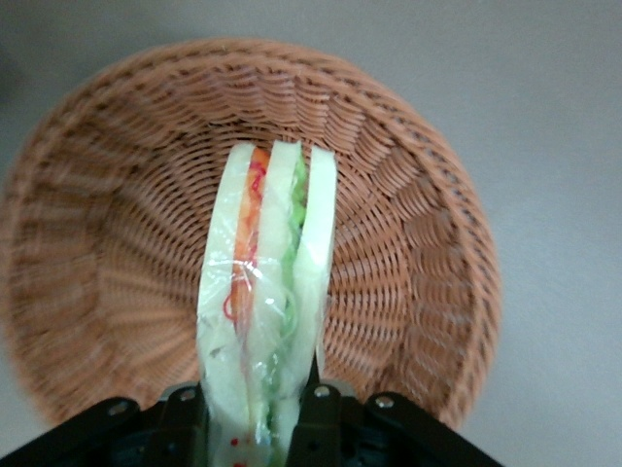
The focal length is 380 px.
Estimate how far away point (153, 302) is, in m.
0.260
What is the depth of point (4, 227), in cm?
21.0
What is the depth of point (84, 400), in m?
0.248
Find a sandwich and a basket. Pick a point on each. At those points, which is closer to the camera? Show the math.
Sandwich: at (267, 293), depth ~ 12.9 cm
Basket: at (98, 253), depth ~ 25.4 cm
Compare the depths: 12.9 < 25.4
Closer to the camera: sandwich
